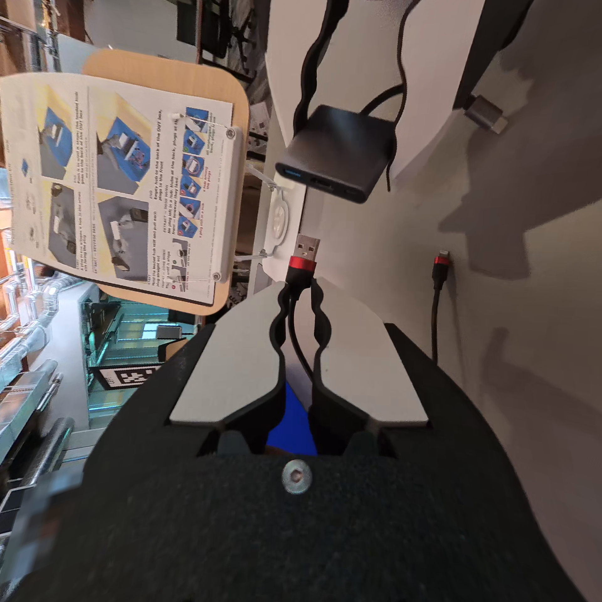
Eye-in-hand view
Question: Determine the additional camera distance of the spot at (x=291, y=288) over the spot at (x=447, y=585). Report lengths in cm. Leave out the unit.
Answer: 10.2

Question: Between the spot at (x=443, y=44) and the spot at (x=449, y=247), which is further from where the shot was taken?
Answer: spot at (x=449, y=247)

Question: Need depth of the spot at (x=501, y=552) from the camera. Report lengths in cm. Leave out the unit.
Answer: 4.0

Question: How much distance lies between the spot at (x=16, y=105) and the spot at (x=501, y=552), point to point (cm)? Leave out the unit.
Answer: 68.6

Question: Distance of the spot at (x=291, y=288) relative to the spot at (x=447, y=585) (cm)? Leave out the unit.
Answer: 11.7

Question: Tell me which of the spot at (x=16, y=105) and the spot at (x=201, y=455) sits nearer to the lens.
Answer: spot at (x=201, y=455)

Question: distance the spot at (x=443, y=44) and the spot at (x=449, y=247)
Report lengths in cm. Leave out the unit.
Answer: 13.0

